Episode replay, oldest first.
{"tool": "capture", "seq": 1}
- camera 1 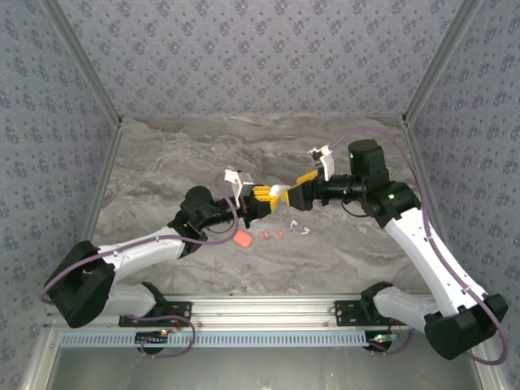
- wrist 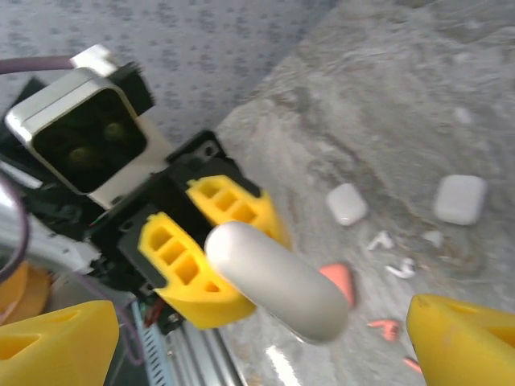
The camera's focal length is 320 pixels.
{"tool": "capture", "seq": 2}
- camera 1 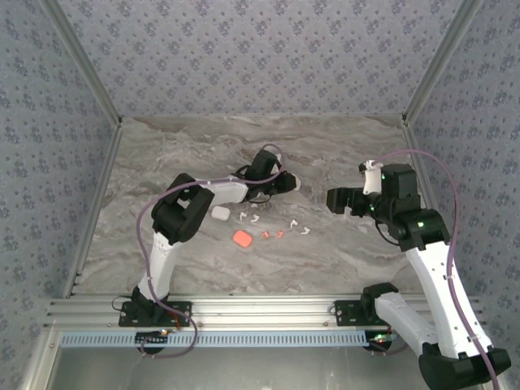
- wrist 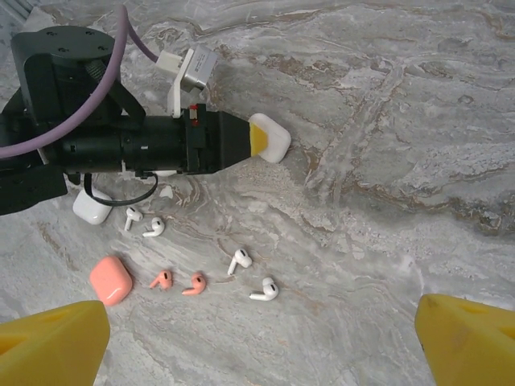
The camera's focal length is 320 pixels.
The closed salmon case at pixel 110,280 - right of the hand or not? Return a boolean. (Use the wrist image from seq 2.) false
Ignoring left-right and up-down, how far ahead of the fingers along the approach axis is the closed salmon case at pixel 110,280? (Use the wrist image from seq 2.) 0.231 m
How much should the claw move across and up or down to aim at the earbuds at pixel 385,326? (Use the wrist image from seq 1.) 0.135 m right, then 0.200 m down
